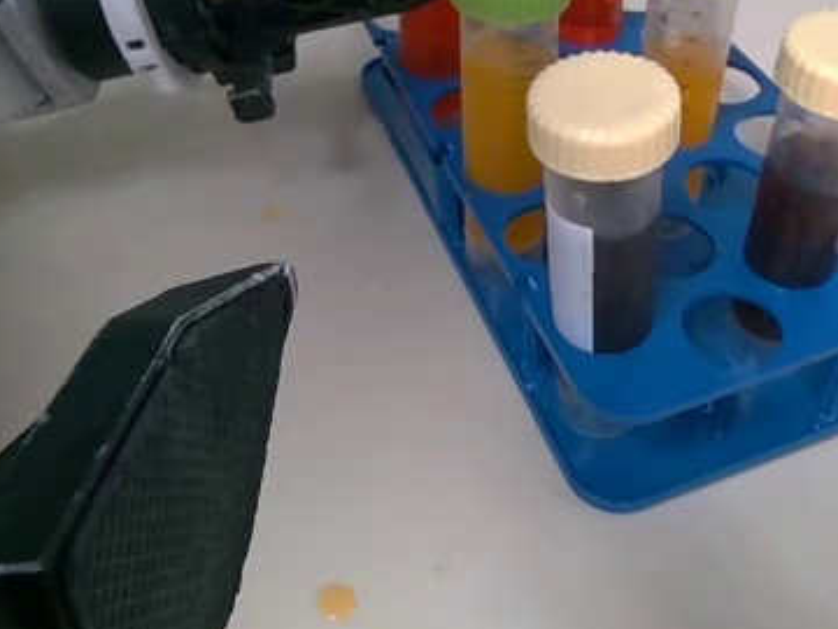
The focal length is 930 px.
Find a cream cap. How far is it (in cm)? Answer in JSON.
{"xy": [604, 108], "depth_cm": 19.9}
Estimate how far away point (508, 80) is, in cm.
26.1
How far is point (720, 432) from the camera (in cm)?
27.2
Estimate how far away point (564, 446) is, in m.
0.267
